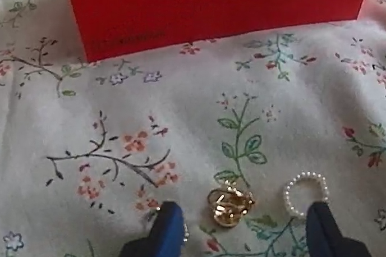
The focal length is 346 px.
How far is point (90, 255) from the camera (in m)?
0.12
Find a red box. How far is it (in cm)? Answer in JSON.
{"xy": [217, 2], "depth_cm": 17.7}
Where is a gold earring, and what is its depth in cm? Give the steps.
Position in the image: (229, 204)
Edges: (214, 189), (242, 217)
Size in pixels = √((242 − 214)² + (217 − 189)²) = 40 px
True size ≈ 1.6 cm
Distance from the camera = focal length × true size ÷ size in pixels = 346 × 1.6 ÷ 40 = 13.8 cm
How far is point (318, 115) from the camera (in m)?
0.16
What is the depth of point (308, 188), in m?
0.14
